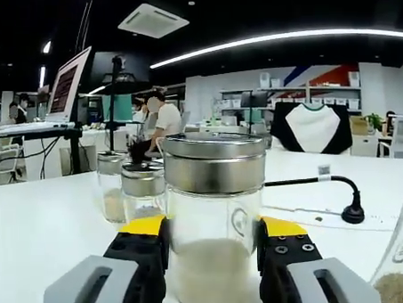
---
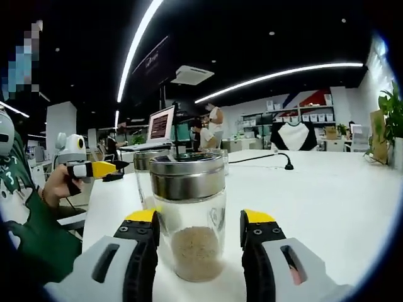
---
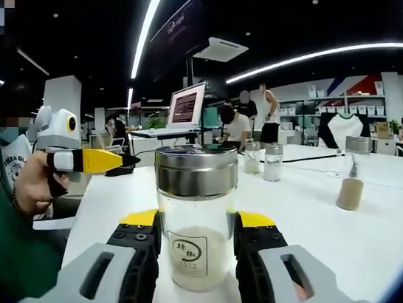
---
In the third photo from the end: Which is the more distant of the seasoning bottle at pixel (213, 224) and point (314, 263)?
the seasoning bottle at pixel (213, 224)
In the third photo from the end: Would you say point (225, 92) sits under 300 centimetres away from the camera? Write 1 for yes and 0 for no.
0
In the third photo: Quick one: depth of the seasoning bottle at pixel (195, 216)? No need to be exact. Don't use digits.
eight centimetres
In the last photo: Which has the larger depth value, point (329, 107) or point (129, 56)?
point (329, 107)
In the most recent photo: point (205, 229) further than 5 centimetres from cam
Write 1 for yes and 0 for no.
1
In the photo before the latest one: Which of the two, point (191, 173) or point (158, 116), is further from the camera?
point (158, 116)
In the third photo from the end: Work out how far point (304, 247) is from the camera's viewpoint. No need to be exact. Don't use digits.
seven centimetres
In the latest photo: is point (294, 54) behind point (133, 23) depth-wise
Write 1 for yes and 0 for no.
1
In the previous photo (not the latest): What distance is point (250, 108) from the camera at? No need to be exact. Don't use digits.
five hundred ten centimetres
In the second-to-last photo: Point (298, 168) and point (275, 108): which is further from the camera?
point (275, 108)
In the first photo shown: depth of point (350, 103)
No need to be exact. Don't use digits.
three hundred eighteen centimetres
